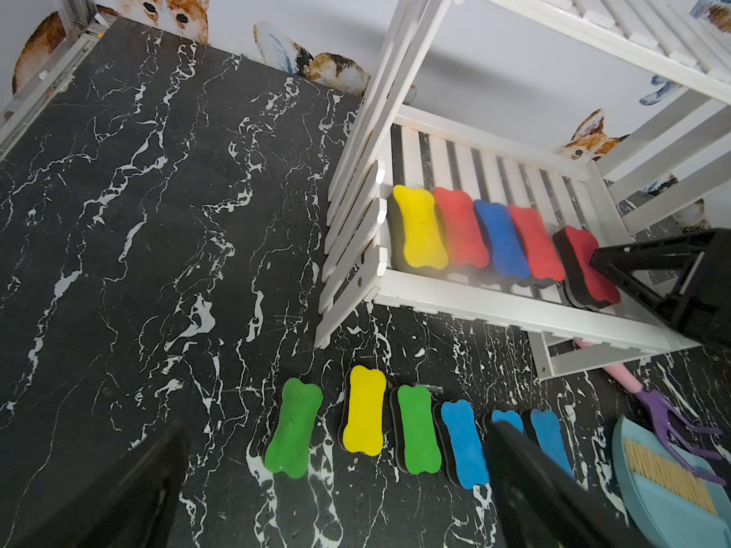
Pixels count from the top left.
Looking through the wrist camera, do I go up or down to face the green-topped eraser at <418, 455> head-on?
A) down
B) up
A
Am I, at my fingertips, closer than 0.3 m to the yellow eraser at <362, 435>?
A) No
B) Yes
B
Checking: how far is the red-topped eraser at <468, 251> from my camera right now?
A) 0.054 m
B) 0.026 m
C) 0.243 m
D) 0.115 m
C
